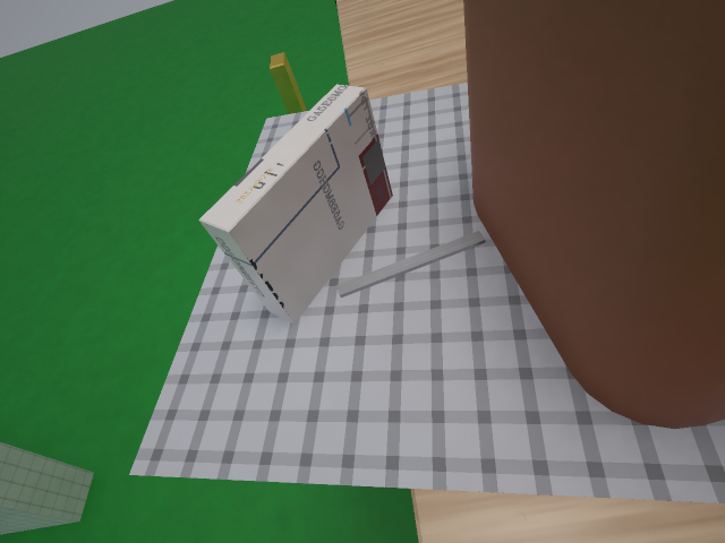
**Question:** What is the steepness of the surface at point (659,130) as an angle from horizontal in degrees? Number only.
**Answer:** 90

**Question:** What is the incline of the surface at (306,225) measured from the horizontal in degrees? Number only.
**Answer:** 90

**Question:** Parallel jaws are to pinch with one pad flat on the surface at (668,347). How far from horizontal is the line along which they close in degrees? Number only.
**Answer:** 0

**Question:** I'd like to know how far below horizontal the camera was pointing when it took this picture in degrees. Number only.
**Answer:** 50

